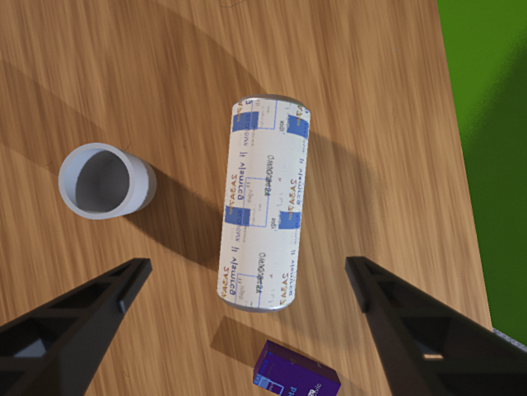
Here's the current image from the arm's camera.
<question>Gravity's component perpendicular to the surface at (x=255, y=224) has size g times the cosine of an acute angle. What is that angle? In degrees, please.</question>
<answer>8</answer>
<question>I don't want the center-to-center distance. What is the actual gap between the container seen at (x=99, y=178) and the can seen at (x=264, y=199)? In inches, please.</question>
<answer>2.2</answer>
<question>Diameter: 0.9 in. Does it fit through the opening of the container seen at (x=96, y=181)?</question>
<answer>Yes.</answer>
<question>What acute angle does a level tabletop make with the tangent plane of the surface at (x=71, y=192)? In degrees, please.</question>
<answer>88</answer>
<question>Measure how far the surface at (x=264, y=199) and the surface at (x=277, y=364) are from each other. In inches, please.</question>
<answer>4.9</answer>
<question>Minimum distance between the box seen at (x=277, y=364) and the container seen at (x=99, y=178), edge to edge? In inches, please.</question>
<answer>5.5</answer>
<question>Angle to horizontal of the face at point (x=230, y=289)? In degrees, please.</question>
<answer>37</answer>
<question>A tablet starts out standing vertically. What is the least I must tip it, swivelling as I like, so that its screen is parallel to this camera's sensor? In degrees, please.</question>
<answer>89</answer>
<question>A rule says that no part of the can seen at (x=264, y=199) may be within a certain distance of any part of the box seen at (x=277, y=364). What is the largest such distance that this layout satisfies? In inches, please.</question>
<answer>1.6</answer>
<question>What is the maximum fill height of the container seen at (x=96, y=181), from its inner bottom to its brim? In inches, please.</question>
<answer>1.4</answer>
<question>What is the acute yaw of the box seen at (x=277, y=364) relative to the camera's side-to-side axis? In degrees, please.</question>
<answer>25</answer>
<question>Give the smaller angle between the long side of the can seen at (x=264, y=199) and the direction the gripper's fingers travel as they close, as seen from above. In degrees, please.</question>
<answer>84</answer>
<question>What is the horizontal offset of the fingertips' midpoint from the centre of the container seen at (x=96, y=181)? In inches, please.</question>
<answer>4.1</answer>
